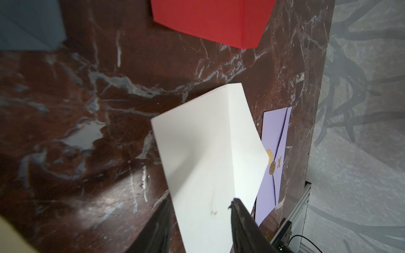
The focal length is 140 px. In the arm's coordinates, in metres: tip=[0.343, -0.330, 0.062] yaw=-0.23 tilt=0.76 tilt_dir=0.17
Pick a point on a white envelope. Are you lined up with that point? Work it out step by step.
White envelope: pixel (208, 142)
Where the gripper would land if lowered vertically: (167, 176)
Offset right in the image ~ 0.050 m
Offset up in the image ~ 0.020 m
Image right, in the arm's axes = (cos(yaw), sin(yaw)) = (cos(-0.23), sin(-0.23)) = (0.974, -0.228)
Image up, in the arm's axes = (-sin(yaw), cos(yaw)) = (0.228, 0.974)
Move = offset right * image right + offset up * image up = 0.050 * (0.974, -0.228) + 0.020 * (0.228, 0.974) = (0.053, 0.008) m
Goal = tip + move = (0.343, -0.330) + (0.053, 0.008) = (0.396, -0.322) m
Length of the move = sqrt(0.053**2 + 0.008**2) = 0.054 m
Lined up (within 0.02 m)? 0.054 >= 0.02, so no
